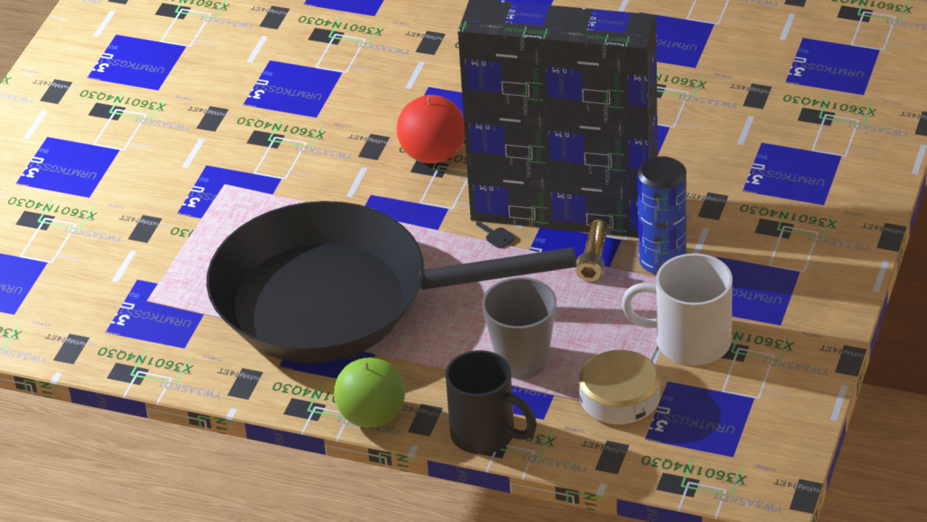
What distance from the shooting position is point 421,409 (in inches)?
120.00

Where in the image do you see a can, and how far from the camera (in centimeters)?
(661, 212), 311.7 centimeters

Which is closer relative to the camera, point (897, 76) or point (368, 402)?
point (368, 402)

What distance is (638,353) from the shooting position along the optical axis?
3041 millimetres

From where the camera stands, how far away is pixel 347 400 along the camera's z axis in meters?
2.993

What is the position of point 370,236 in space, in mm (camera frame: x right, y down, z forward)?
(-105, -27, 3226)

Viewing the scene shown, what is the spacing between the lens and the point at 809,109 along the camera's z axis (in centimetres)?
338.4

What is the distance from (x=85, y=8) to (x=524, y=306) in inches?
33.02

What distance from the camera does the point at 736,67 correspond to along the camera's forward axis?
3451 mm

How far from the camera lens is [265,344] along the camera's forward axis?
3.077 metres

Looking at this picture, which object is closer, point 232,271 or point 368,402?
point 368,402

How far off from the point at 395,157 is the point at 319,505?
91.2cm

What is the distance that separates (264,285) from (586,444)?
43.6cm

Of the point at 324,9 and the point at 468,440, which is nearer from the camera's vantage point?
the point at 468,440

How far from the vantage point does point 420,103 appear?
10.877 ft

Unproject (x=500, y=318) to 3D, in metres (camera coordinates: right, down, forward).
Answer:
(0.039, 0.062, 3.080)

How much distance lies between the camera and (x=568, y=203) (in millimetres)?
3219

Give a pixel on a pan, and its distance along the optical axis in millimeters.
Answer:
(334, 278), 3200 millimeters
